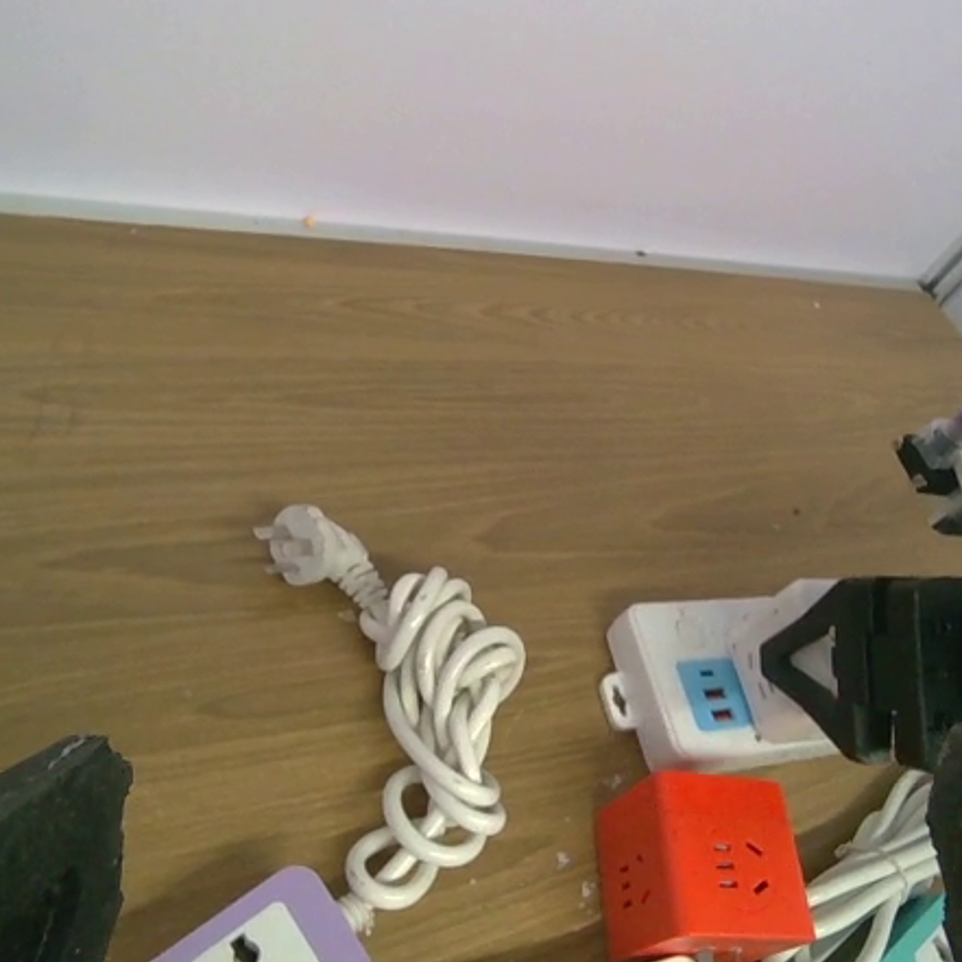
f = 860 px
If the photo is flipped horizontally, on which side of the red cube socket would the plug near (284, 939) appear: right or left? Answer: right
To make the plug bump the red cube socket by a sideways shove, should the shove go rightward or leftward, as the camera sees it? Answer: rightward
